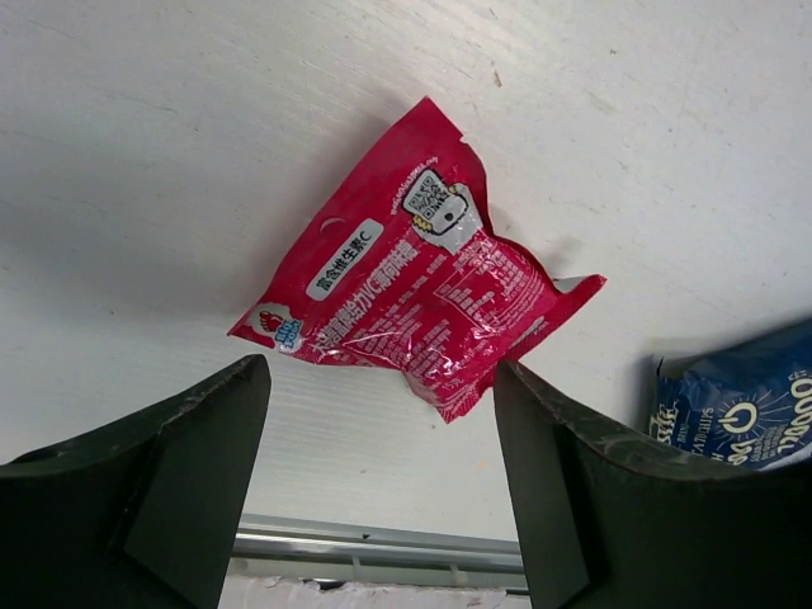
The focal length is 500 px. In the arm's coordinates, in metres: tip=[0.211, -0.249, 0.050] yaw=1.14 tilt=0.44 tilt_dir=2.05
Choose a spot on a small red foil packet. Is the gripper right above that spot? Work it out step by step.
Small red foil packet: pixel (399, 279)
Where the gripper would land: (366, 335)
Gap right in the picture ≈ 0.011 m
Gap up in the picture ≈ 0.019 m
Picture right, in the arm's axes = (cos(yaw), sin(yaw)) = (cos(1.14), sin(1.14)) = (0.418, 0.909)
Picture up, in the arm's axes = (-sin(yaw), cos(yaw)) = (-0.909, 0.418)
Move = gap right × picture right + gap up × picture up = 0.011 × (0.418, 0.909) + 0.019 × (-0.909, 0.418) = (-0.013, 0.018) m
Goal = tip + move = (0.211, -0.249) + (-0.013, 0.018) = (0.198, -0.231) m
Distance to move = √((-0.013)² + 0.018²) = 0.022 m
Lined up (within 0.02 m)? 0.022 ≥ 0.02, so no
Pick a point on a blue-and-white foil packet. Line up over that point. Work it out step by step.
Blue-and-white foil packet: pixel (737, 409)
Where the gripper would land: (366, 335)
Gap right in the picture ≈ 0.157 m
Gap up in the picture ≈ -0.055 m
Picture right, in the arm's axes = (cos(yaw), sin(yaw)) = (cos(1.14), sin(1.14)) = (0.418, 0.909)
Picture up, in the arm's axes = (-sin(yaw), cos(yaw)) = (-0.909, 0.418)
Move = gap right × picture right + gap up × picture up = 0.157 × (0.418, 0.909) + (-0.055) × (-0.909, 0.418) = (0.116, 0.120) m
Goal = tip + move = (0.211, -0.249) + (0.116, 0.120) = (0.327, -0.129) m
Distance to move = √(0.116² + 0.120²) = 0.167 m
Lined up already (within 0.02 m)? 0.167 ≥ 0.02, so no
